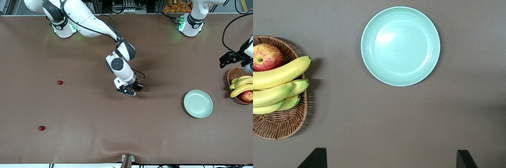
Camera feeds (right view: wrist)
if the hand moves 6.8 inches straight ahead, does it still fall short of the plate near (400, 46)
Yep
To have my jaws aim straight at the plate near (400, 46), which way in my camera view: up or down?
up
